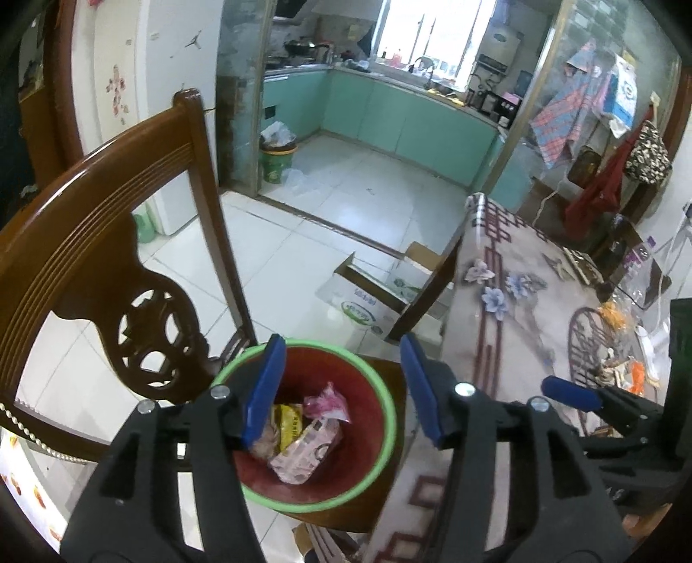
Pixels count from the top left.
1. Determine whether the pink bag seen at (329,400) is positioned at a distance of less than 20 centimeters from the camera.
No
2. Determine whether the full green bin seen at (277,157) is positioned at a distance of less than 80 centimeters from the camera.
No
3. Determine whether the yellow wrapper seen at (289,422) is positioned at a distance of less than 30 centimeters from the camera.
No
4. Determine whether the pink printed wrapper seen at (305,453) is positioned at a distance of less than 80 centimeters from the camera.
Yes
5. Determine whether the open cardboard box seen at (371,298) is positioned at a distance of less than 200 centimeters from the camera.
Yes
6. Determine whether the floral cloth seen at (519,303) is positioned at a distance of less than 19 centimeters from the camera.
No
